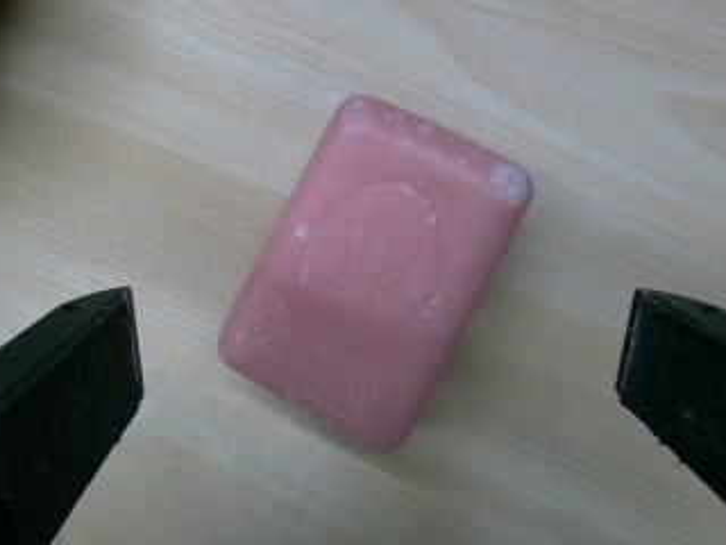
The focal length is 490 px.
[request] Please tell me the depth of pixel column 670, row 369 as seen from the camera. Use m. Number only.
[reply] 0.082
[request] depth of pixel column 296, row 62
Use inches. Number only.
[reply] 5.9
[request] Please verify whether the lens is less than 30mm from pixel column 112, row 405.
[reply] No.
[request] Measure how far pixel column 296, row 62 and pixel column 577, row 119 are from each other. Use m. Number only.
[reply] 0.084
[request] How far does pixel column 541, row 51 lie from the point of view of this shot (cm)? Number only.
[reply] 14.5
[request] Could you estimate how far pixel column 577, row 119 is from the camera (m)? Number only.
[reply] 0.143
